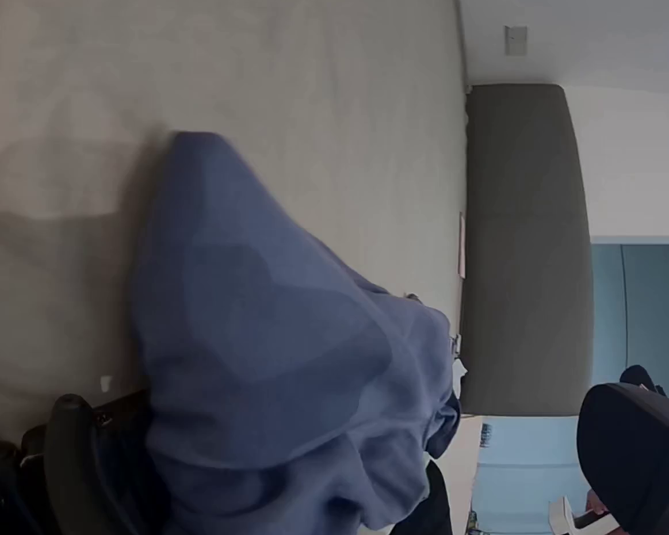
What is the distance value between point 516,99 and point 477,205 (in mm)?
604

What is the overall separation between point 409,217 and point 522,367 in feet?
3.10

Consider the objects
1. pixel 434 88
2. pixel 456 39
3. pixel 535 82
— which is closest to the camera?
pixel 434 88

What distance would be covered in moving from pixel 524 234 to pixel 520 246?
53mm

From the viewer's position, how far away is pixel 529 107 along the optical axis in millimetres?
1179

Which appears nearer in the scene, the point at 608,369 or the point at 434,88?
the point at 434,88

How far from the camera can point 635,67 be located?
0.86 m

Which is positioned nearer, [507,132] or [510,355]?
[510,355]

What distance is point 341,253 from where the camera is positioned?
0.606ft

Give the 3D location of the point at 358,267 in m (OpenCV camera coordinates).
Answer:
(0.015, 0.000, 0.209)

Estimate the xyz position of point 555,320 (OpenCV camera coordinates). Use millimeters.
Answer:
(758, 207, 957)

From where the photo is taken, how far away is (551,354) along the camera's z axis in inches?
36.86

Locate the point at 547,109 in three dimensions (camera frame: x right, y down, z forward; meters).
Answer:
(0.952, -0.717, 1.142)

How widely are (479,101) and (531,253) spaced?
30.79 inches

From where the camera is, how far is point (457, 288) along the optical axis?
0.91 meters

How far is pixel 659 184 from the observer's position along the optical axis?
35.33 inches

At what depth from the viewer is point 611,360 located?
357.2cm

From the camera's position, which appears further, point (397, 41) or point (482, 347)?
point (482, 347)

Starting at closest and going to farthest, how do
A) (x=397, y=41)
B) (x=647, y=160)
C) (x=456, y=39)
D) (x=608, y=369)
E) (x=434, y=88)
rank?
(x=397, y=41), (x=434, y=88), (x=456, y=39), (x=647, y=160), (x=608, y=369)

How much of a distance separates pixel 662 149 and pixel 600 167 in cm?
39.3

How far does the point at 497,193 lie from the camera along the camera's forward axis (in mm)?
1155

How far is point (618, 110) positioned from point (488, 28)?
78.4 cm

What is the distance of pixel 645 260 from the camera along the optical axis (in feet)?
11.83
